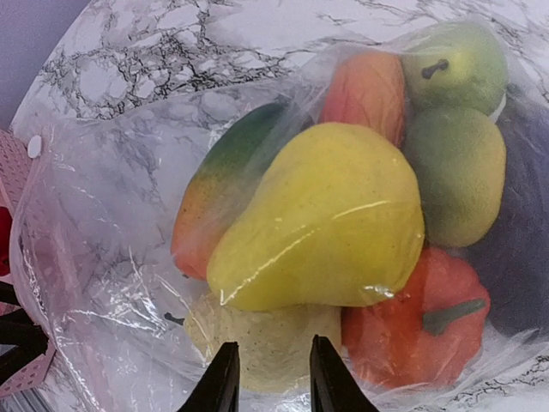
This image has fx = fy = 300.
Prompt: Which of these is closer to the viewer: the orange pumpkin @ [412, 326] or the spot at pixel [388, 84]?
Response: orange pumpkin @ [412, 326]

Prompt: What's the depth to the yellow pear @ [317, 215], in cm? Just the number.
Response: 8.7

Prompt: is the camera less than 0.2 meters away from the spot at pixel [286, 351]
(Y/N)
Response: Y

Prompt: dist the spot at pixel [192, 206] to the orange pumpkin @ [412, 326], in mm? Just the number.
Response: 118

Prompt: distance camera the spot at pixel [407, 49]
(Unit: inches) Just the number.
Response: 7.8

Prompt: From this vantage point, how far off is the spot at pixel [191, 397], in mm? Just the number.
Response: 60

